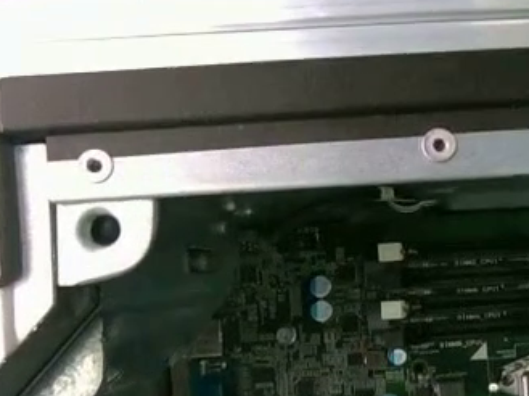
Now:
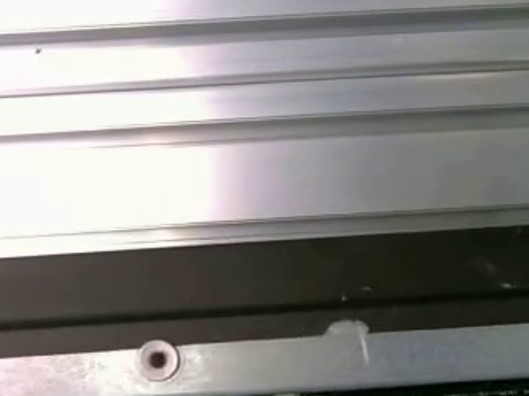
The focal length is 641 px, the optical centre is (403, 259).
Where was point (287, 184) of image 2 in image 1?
hidden
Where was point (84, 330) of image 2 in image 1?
[378, 120]
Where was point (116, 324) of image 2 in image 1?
[405, 115]
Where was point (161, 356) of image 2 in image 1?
[442, 142]
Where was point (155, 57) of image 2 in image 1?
[252, 0]
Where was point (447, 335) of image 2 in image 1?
out of view
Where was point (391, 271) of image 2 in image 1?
out of view
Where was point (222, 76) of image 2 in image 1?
[315, 19]
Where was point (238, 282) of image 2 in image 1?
[508, 80]
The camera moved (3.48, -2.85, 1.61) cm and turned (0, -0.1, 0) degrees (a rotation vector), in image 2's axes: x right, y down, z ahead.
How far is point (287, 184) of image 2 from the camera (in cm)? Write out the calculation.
Match in image 1: hidden, so can't triangulate
Estimated depth ≈ 25.4 cm
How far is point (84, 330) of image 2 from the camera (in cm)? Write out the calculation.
Match in image 1: (378, 120)
Lens distortion: small
Without the rotation = (378, 120) rotated by (0, 0.1, 0) degrees = (379, 120)
Shift in x = 379 − 84 = 295 px
Pixels from centre = 379 − 403 = -24 px
Depth = (focal length × move right − pixels from centre × move ahead) / shift = (641 × 3.48 − (-24) × 1.61) / 295 = (2230.68 − (-38.64)) / 295 = 2269.32 / 295 = 7.7 cm
